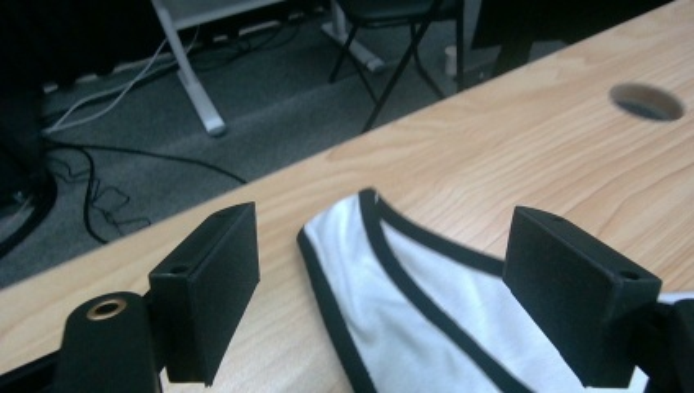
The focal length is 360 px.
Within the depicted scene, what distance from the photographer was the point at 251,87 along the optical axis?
5.041ft

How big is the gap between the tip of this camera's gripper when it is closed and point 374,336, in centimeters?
6.9

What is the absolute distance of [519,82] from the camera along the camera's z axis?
290mm

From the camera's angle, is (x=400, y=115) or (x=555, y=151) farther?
(x=400, y=115)

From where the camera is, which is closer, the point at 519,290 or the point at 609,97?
the point at 519,290

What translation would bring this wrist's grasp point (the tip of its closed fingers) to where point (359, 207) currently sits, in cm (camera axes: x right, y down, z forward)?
(-0.3, -0.2, 7.4)

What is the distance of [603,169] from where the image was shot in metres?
0.23

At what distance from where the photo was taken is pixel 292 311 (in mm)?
171

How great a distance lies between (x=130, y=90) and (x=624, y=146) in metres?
1.80

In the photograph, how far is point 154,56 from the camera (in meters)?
1.64

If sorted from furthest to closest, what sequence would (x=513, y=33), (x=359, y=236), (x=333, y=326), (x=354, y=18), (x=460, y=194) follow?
(x=513, y=33)
(x=354, y=18)
(x=460, y=194)
(x=359, y=236)
(x=333, y=326)

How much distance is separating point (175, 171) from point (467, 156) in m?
1.21

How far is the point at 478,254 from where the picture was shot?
7.22 inches

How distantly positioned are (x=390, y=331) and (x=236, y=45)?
6.283 feet

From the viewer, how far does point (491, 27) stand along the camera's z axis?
1222 mm

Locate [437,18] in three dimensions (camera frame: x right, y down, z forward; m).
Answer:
(0.264, -0.520, 1.032)

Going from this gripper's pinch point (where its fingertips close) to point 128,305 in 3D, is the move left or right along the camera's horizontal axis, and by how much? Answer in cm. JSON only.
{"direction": "left", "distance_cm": 4.8}

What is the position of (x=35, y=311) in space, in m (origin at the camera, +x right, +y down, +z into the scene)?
(-0.155, 0.057, 0.175)

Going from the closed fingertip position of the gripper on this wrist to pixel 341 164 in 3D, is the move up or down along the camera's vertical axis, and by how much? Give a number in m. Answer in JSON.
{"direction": "up", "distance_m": 0.029}

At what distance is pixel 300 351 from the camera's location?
6.28 inches

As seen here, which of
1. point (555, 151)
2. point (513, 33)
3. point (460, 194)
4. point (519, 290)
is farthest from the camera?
point (513, 33)

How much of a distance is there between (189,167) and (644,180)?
1265 mm

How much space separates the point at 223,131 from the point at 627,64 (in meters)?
1.28

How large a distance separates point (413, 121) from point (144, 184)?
119.3 centimetres

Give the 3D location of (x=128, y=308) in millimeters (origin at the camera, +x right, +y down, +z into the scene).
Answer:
(-38, 19, 61)

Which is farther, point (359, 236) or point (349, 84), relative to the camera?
point (349, 84)

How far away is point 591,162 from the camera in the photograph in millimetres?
229
